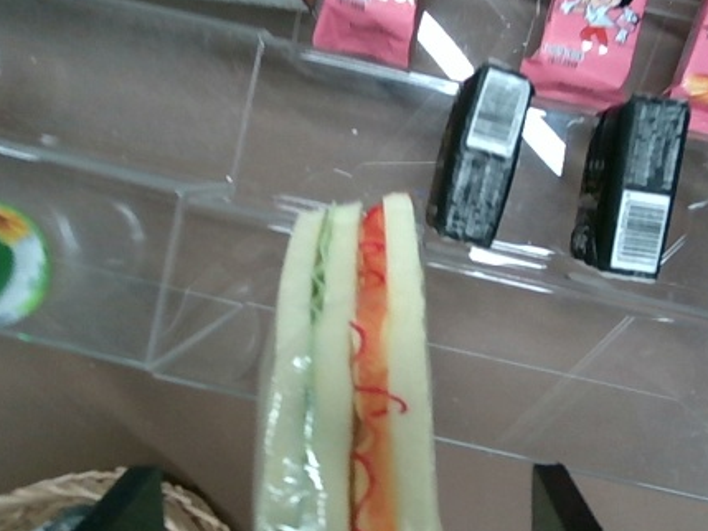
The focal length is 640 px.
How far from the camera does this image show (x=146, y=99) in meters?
0.411

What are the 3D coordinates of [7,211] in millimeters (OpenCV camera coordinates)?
(-139, -22, 263)

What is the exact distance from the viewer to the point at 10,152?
274 mm

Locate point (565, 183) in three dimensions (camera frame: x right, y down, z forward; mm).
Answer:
(129, -50, 379)

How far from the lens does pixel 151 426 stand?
441 mm

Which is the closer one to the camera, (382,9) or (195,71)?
(382,9)

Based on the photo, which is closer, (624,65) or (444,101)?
(624,65)

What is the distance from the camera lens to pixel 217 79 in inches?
15.92

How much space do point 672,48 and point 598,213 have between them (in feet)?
0.604

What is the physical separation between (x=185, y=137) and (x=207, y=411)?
0.182 meters

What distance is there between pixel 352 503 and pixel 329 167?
25.8 centimetres

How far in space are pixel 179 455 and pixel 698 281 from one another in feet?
1.169

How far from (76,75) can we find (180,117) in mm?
72

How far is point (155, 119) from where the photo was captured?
1.351 feet

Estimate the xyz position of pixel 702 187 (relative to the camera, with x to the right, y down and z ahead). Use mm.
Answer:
(202, -46, 355)

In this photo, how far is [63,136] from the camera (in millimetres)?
418

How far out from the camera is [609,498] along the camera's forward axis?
1.369ft

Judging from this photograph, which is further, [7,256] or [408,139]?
[408,139]

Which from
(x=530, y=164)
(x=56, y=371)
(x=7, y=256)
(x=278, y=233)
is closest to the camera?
(x=7, y=256)

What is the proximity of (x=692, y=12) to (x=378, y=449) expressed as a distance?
0.344 m

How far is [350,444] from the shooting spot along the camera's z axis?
0.625 ft

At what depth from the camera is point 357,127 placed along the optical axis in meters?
0.400

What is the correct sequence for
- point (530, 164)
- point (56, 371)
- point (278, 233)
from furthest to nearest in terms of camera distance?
1. point (56, 371)
2. point (530, 164)
3. point (278, 233)
